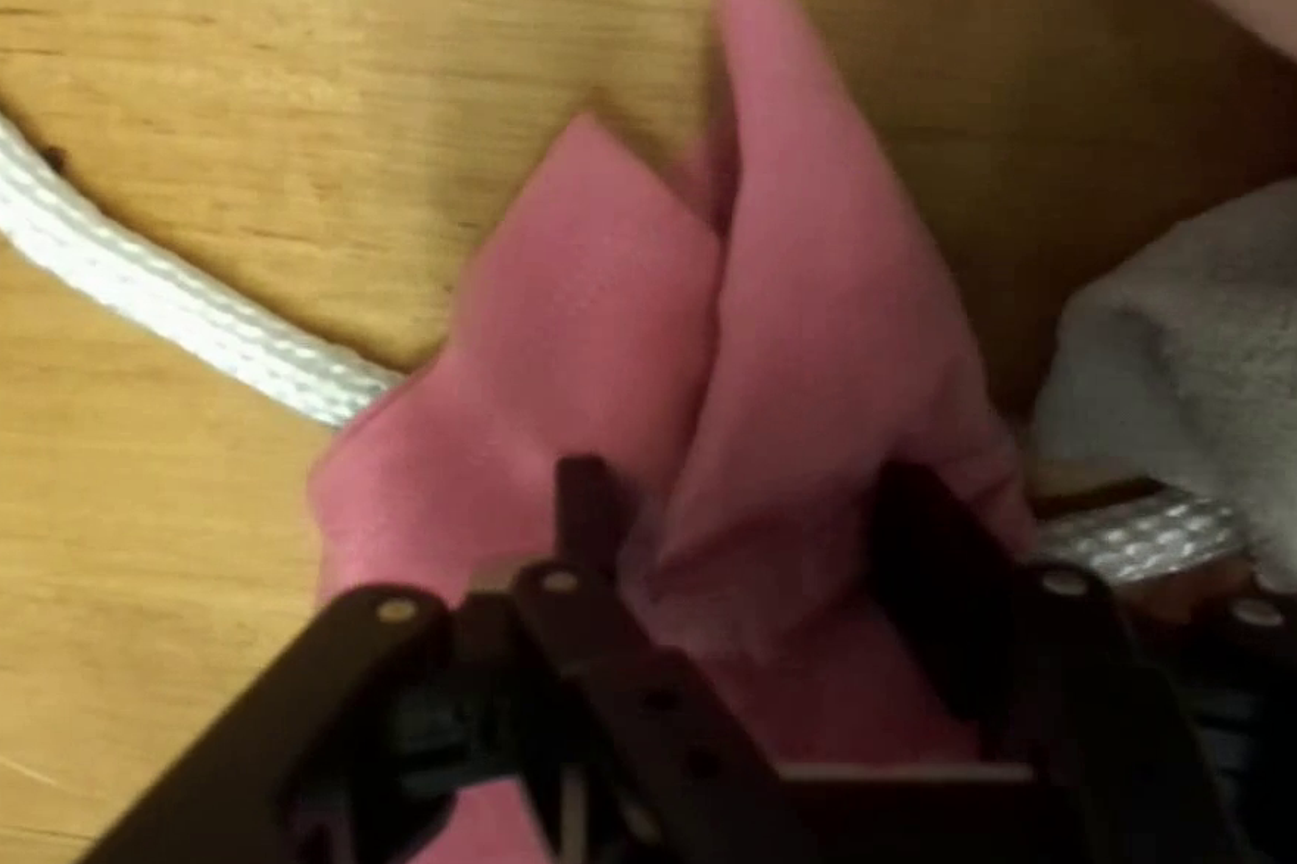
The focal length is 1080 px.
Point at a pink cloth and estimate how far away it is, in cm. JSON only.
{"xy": [710, 327], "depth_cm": 16.2}
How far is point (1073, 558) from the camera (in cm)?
18.5
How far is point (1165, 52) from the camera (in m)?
0.158
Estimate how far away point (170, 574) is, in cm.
22.0
